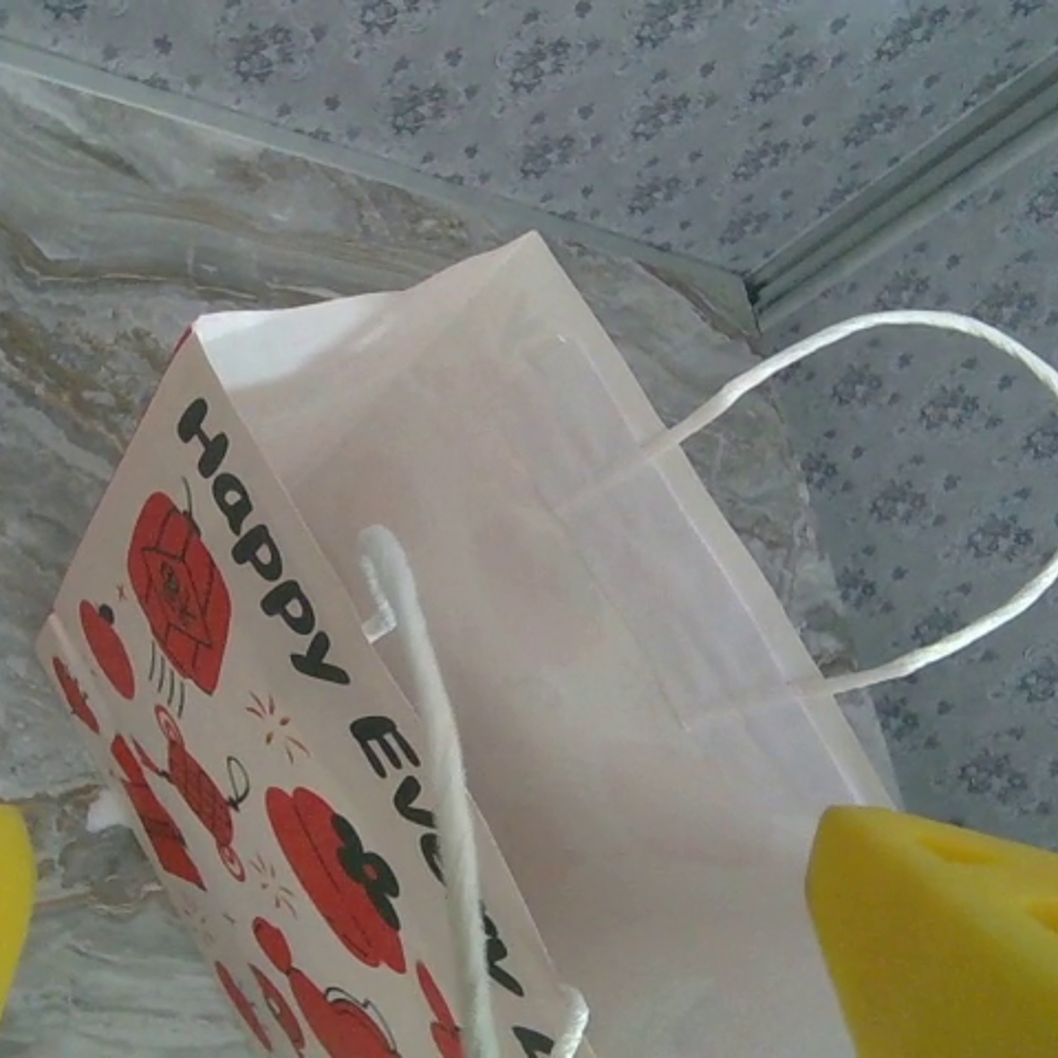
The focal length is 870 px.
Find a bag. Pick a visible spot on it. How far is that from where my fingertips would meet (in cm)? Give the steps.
Where the fingertips would meet: at (419, 855), depth ≈ 9.3 cm
Bag: at (589, 527), depth ≈ 26.1 cm
Forward = object depth - fingertip depth = 26.1 - 9.3 = 16.8 cm
Right of the fingertips ≈ 5.4 cm
Down from the fingertips ≈ -3.6 cm
Total distance = √(forward² + right² + down²) = √(16.8² + 5.4² + (-3.6)²) = 18.0 cm
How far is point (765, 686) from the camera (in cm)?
23.5
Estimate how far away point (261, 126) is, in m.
0.578
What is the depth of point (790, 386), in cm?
84.8
